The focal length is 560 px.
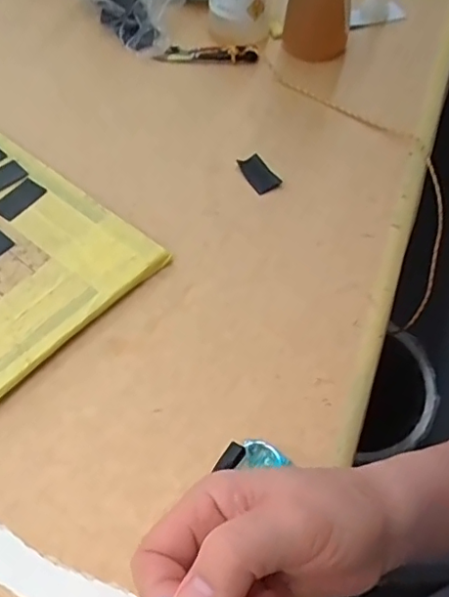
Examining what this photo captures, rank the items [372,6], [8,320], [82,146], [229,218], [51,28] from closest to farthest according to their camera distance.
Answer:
1. [8,320]
2. [229,218]
3. [82,146]
4. [51,28]
5. [372,6]

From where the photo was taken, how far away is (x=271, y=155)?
50.9 cm

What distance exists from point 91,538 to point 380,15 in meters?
0.645

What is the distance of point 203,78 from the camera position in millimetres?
565

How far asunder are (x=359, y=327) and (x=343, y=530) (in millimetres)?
199

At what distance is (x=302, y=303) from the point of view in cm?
42.4

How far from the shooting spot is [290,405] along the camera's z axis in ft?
1.211

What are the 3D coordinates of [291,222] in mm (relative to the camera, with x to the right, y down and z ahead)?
(55, -62, 467)

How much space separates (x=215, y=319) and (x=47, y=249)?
141mm

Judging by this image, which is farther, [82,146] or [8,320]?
[82,146]

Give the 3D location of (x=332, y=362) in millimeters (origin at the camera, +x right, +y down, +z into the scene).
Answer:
(74, 44, 389)

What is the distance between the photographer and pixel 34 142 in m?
0.536

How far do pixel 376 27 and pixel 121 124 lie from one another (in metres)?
0.317

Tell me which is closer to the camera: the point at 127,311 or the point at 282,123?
the point at 127,311

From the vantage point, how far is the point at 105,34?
1.968 feet

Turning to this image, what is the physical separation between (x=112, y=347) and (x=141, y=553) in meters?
0.183

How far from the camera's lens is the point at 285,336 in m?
0.405

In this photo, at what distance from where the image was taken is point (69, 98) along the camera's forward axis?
553mm

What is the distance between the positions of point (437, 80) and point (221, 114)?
0.805ft

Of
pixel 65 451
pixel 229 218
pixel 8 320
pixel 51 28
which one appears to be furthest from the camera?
pixel 51 28

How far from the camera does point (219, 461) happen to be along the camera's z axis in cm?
34.6

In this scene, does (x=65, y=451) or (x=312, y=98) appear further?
(x=312, y=98)

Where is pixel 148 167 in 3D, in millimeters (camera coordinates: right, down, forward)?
(-68, -117, 510)
